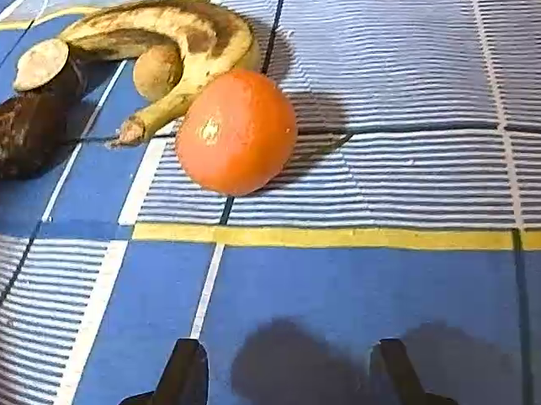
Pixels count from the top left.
Q: Does the orange at column 236, row 138 fit in 2cm of space side to side? (yes/no)
A: no
Q: In three-dimensional space, how far apart are the small yellow fruit at column 156, row 73 and the orange at column 236, row 138 (centimetres)?
A: 7.4
Q: The small yellow fruit at column 156, row 73 or the orange at column 236, row 138: which one is farther away from the camera?
A: small yellow fruit
